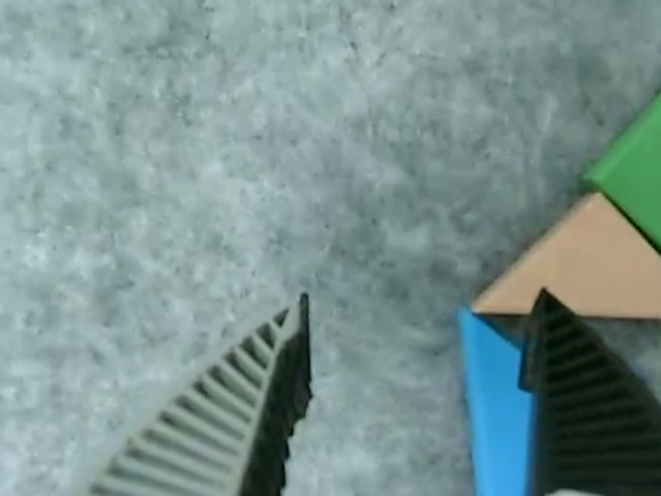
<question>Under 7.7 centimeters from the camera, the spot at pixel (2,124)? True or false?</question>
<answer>False.</answer>
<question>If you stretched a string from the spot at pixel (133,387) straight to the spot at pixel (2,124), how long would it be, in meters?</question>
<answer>About 0.060 meters.</answer>
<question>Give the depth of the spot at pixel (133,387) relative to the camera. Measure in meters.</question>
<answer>I'd estimate 0.147 meters.</answer>
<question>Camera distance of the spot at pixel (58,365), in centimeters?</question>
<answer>Roughly 14.8 centimeters.</answer>
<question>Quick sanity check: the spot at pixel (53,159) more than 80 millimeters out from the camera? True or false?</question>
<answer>True.</answer>
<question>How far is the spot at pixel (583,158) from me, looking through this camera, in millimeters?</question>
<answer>The camera is 135 millimeters from the spot at pixel (583,158).</answer>
